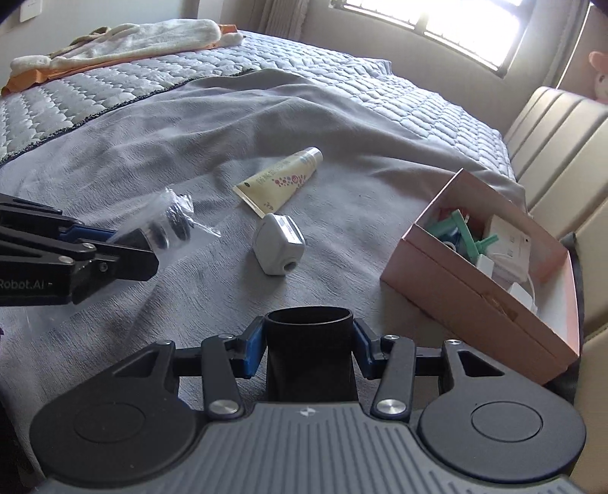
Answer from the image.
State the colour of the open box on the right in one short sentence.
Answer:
The open box is pink.
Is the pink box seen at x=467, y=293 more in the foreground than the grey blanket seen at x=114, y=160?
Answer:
Yes.
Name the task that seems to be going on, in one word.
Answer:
Tidying
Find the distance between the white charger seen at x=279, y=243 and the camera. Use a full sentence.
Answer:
The white charger seen at x=279, y=243 sits 21.4 centimeters from the camera.
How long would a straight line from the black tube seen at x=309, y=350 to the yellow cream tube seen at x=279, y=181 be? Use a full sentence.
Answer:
The real-world distance between the black tube seen at x=309, y=350 and the yellow cream tube seen at x=279, y=181 is approximately 20.5 centimeters.
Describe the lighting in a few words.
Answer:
Dim room, bright overexposed window
